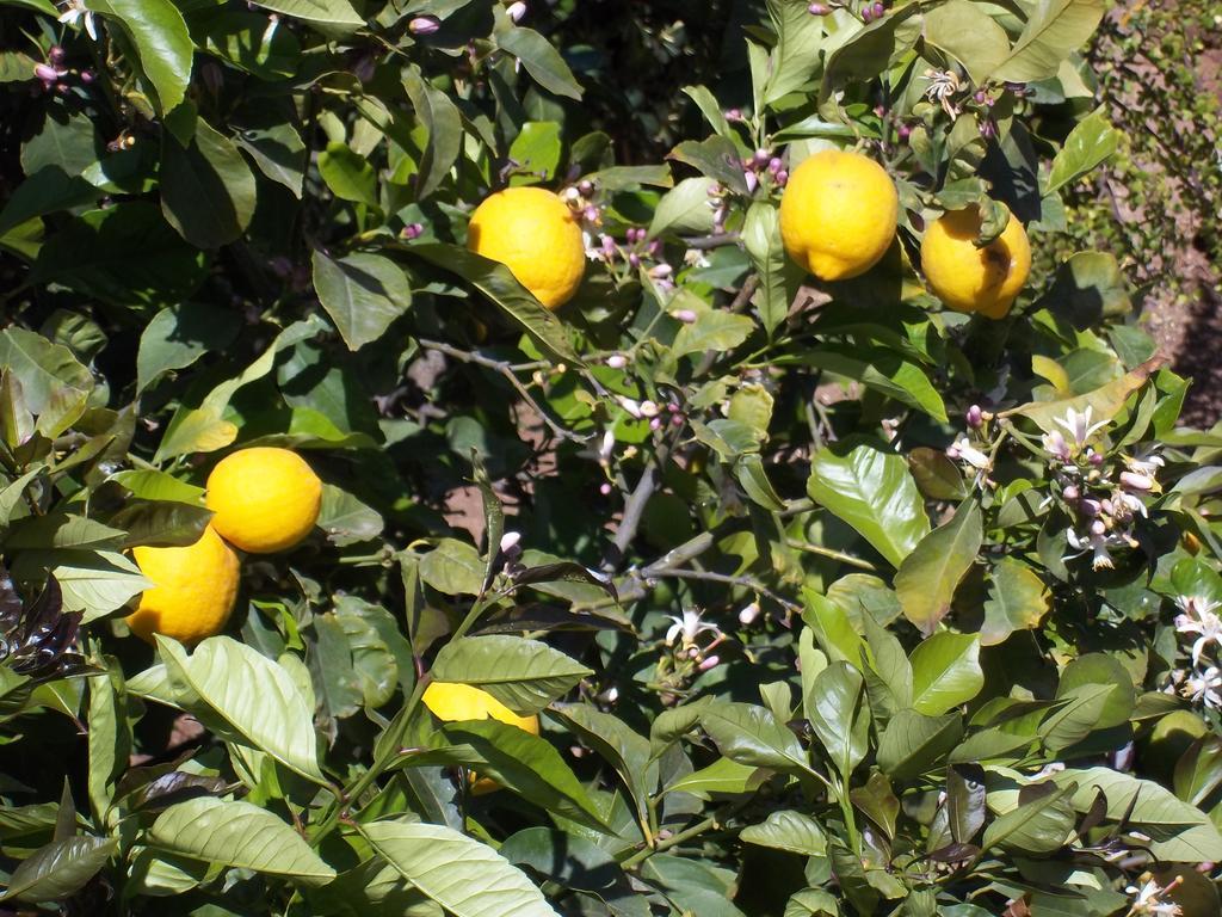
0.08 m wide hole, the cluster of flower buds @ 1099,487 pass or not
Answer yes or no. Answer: Yes
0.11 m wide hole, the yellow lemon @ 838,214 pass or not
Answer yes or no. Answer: Yes
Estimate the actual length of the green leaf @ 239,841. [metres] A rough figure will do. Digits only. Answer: 0.08
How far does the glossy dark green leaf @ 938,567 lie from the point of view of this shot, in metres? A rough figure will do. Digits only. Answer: 1.03
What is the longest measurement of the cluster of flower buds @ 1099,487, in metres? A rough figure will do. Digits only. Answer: 0.09
